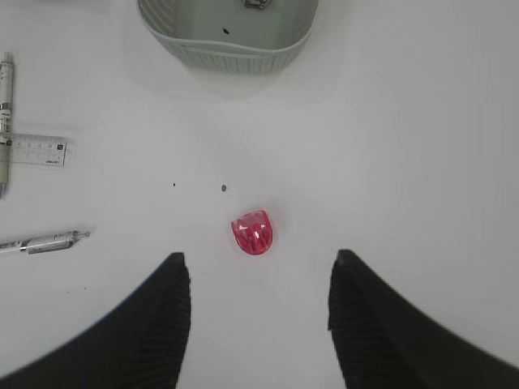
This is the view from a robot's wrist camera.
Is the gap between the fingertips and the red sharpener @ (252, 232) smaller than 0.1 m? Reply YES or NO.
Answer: NO
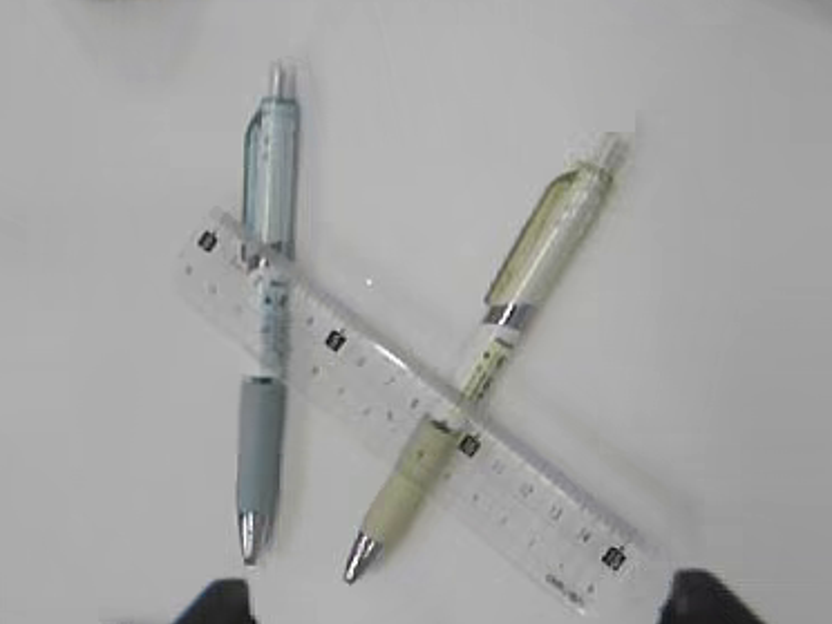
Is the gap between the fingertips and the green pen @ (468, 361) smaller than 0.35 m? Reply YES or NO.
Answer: YES
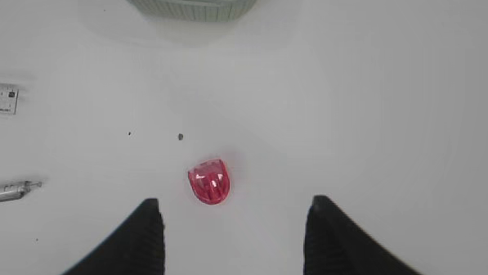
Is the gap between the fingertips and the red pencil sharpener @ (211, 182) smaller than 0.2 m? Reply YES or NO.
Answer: NO
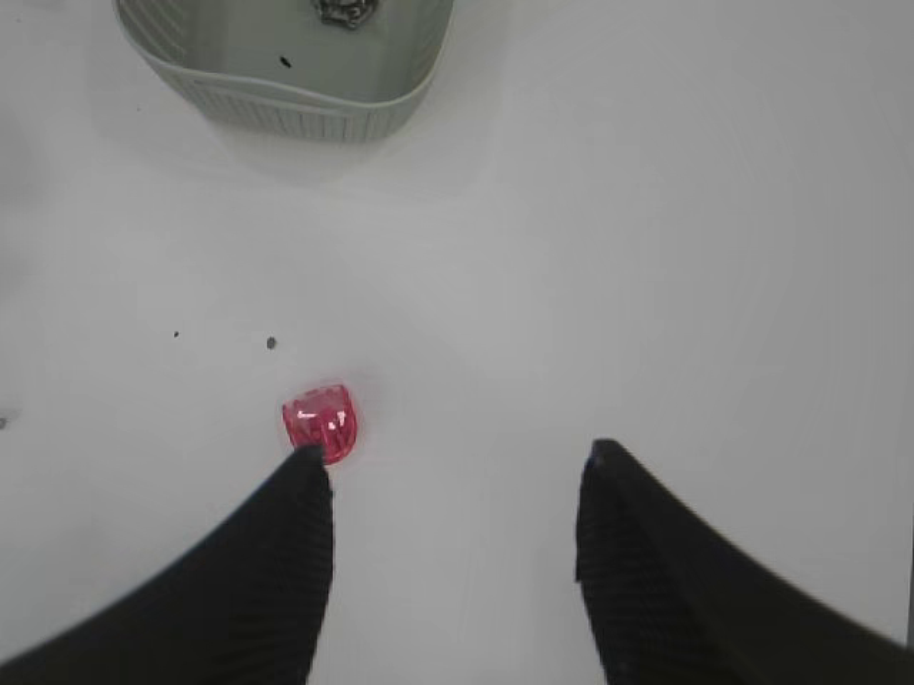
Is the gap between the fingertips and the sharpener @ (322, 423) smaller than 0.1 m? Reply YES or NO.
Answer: NO
